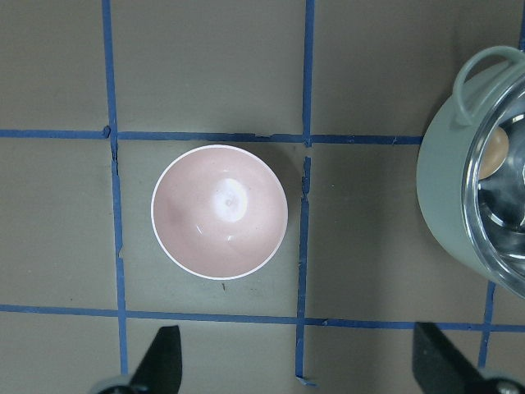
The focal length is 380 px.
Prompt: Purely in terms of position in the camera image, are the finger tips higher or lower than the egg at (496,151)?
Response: Lower.

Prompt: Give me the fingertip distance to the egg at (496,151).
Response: 32.0 cm.

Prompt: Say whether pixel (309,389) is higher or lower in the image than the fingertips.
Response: Lower.

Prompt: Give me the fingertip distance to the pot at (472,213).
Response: 24.7 cm.

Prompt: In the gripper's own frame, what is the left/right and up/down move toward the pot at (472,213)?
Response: 16.9 cm right, then 2.4 cm up.

